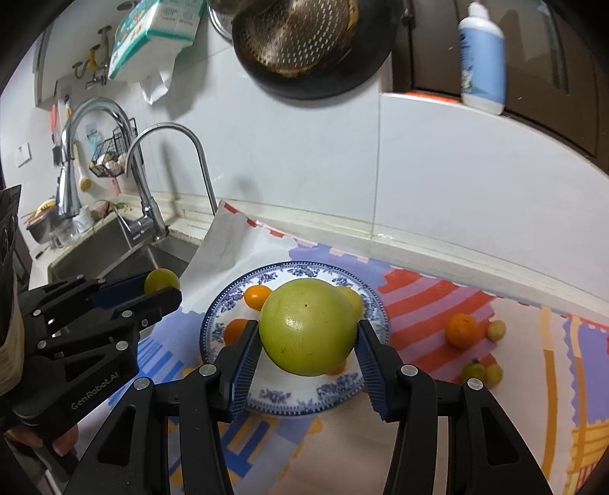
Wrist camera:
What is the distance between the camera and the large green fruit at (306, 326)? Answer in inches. 3.8 in
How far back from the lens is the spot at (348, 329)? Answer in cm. 10.0 cm
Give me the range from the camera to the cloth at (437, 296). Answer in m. 0.289 m
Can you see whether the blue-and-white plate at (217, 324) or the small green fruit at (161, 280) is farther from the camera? The blue-and-white plate
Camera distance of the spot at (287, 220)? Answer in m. 0.394 m
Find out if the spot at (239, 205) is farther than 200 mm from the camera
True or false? True
